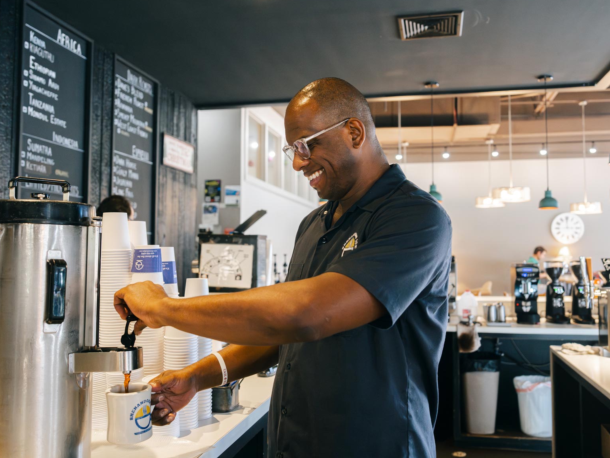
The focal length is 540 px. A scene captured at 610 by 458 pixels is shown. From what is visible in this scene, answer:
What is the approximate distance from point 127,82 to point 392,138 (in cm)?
623

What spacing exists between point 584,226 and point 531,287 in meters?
8.18

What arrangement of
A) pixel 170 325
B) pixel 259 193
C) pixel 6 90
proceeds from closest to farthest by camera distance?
pixel 170 325, pixel 6 90, pixel 259 193

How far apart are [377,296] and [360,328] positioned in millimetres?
194

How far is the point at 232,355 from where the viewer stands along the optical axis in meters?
1.53

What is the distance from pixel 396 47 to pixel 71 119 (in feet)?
7.16

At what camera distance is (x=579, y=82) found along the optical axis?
14.9 ft

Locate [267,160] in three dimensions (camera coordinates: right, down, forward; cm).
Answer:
(-57, -104, 822)

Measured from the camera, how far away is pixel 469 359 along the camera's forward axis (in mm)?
4685

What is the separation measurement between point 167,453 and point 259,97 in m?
3.99

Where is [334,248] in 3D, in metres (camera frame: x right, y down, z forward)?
(0.08, 0.05, 1.40)

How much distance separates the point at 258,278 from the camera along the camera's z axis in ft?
9.90

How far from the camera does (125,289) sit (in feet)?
3.89

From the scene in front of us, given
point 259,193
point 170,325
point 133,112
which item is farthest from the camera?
point 259,193

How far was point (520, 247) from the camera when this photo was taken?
12.2m

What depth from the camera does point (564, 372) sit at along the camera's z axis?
138 inches

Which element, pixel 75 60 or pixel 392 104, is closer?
pixel 75 60

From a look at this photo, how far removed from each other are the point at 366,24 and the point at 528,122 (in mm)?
8220

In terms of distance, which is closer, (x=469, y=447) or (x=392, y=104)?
(x=469, y=447)

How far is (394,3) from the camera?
3.09m

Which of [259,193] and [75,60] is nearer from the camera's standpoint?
[75,60]

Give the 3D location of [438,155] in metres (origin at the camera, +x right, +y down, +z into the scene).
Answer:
(3.04, -1.67, 12.41)

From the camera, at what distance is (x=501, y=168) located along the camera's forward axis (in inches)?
488
